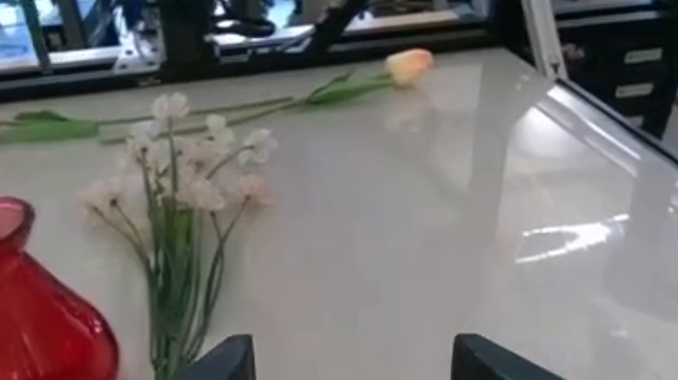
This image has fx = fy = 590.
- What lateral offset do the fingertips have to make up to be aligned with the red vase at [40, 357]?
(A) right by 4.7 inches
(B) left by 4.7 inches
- B
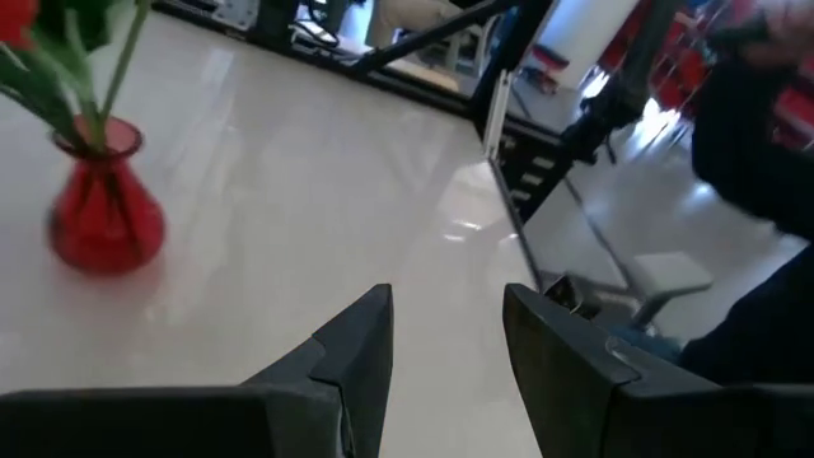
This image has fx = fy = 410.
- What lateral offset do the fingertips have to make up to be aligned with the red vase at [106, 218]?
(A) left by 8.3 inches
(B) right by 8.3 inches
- A
